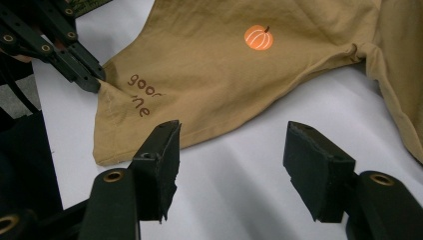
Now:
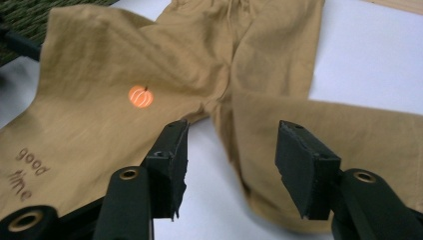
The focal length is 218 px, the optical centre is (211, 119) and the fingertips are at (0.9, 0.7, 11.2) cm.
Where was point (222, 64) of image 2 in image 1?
[372, 7]
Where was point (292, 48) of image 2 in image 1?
out of view
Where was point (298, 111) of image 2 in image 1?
out of view
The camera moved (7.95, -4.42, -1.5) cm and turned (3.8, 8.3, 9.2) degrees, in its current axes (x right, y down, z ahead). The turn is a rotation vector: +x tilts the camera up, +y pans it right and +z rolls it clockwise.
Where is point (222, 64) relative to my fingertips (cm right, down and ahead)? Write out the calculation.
Same point in image 1: (372, 7)
Lens distortion: small
With the camera's turn undone = (372, 7) rotated by (-3.8, -8.3, -9.2) degrees = (308, 14)
Shift in x = 308 - 222 = 86 px
Pixels from centre = 308 - 211 = 97 px
Depth = (focal length * move right - pixels from centre * move ahead) / shift = (218 * 7.95 - 97 * (-1.5)) / 86 = (1733.1 - (-145.5)) / 86 = 1878.6 / 86 = 21.8 cm
Right of the camera = (x - centre x) * depth / focal length = (222 - 211) * 21.8 / 218 = 1.1 cm
Down from the camera = (y - centre y) * depth / focal length = (64 - 119) * 21.8 / 218 = -5.5 cm
From the fingertips = (right, down, depth) - fingertips = (1.1, -5.5, 21.8) - (0.9, 0.7, 11.2) = (0.2, -6.2, 10.6) cm
Between the fingers? no
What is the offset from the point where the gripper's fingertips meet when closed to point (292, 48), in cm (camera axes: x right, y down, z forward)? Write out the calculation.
Same point in image 1: out of view, so can't triangulate
Estimated depth ≈ 23.1 cm
Right of the camera = (x - centre x) * depth / focal length = (292 - 211) * 23.1 / 218 = 8.6 cm
Down from the camera = (y - centre y) * depth / focal length = (48 - 119) * 23.1 / 218 = -7.5 cm
From the fingertips = (right, down, depth) - fingertips = (8.6, -7.5, 23.1) - (0.9, 0.7, 11.2) = (7.7, -8.2, 11.9) cm
Between the fingers? no
